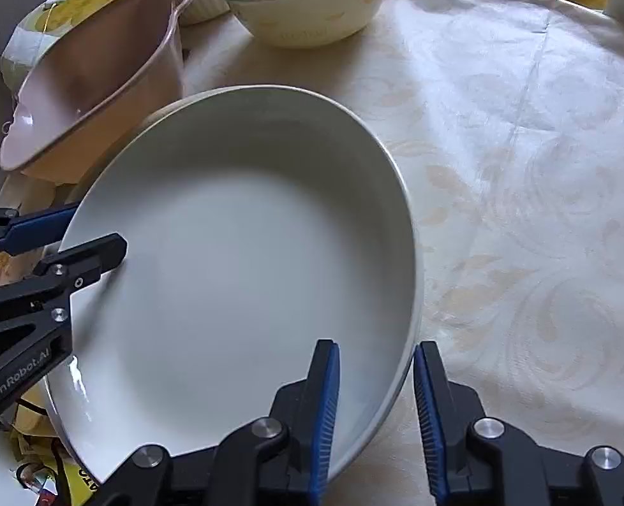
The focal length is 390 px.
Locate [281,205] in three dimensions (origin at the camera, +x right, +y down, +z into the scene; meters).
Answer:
(-0.013, -0.019, 0.159)

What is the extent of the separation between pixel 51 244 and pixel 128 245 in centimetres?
5.1

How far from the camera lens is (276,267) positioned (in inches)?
6.05

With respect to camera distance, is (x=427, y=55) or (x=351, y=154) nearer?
(x=351, y=154)

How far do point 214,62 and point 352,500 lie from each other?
0.274m

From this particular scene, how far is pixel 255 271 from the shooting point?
157 millimetres

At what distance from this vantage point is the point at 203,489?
0.065 m

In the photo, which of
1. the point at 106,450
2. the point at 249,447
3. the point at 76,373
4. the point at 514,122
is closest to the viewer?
the point at 249,447

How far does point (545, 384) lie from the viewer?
0.128 metres

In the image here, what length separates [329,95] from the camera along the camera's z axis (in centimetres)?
20.8

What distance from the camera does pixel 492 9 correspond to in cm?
20.7

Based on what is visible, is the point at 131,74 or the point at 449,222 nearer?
the point at 449,222

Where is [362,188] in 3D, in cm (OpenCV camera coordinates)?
(1.8, -2.3, 13.7)

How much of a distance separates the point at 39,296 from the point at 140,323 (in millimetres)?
52

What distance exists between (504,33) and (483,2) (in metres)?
0.037

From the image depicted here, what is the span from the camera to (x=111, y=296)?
17.3cm

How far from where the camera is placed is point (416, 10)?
220 millimetres

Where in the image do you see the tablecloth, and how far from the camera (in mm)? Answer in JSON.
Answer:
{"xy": [550, 177], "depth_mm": 159}
